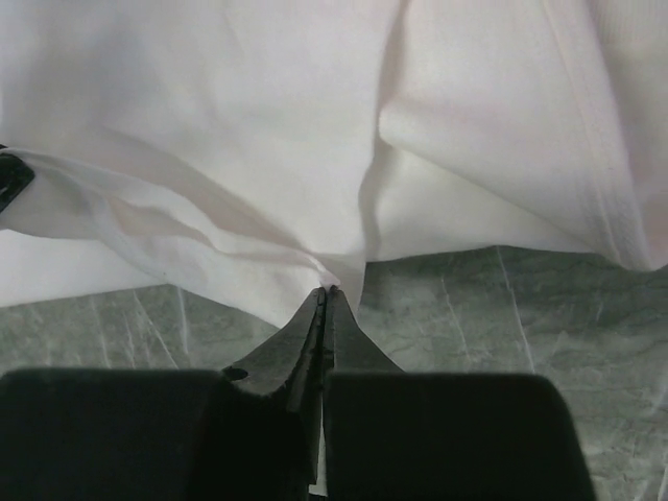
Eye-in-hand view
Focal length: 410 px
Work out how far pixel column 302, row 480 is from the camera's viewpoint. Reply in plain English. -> Pixel column 302, row 480 appears at a camera distance of 2.9 inches.
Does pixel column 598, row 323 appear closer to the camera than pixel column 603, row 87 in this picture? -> No
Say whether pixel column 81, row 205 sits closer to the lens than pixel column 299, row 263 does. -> No
